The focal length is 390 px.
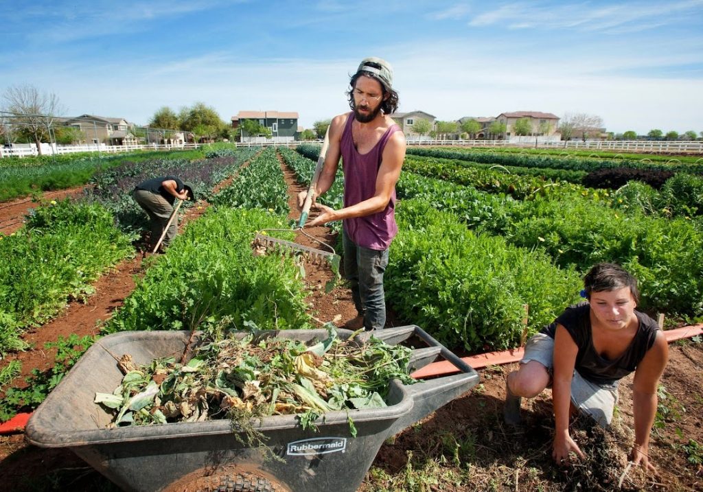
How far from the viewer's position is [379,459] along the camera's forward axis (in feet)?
8.02

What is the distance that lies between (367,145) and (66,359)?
2922mm

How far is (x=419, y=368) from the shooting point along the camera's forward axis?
7.71 feet

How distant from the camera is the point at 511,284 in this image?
11.3 ft

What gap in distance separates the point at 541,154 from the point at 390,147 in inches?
1681

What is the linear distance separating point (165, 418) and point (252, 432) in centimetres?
57

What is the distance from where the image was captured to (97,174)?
47.1ft

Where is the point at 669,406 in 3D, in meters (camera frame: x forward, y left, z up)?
(2.91, -2.36, -1.19)

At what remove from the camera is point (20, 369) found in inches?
127

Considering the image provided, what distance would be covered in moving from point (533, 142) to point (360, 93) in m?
80.0

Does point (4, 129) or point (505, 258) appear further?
point (4, 129)

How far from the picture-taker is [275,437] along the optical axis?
1613 mm

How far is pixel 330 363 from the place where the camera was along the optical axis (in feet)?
7.07

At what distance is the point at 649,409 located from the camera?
220 cm

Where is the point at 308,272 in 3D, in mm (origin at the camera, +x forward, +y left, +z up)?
(5676, 622, -388)

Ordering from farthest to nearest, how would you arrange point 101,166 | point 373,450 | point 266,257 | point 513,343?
1. point 101,166
2. point 266,257
3. point 513,343
4. point 373,450

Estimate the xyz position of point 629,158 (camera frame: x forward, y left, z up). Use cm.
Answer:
(3222, -2285, 723)

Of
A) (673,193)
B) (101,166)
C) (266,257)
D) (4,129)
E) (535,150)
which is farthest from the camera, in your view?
(535,150)

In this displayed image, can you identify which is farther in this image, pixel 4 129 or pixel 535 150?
pixel 535 150

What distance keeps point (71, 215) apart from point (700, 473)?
7.91 metres

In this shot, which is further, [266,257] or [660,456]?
[266,257]

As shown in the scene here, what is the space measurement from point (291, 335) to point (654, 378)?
2070mm

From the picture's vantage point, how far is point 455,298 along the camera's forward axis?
3.64 metres
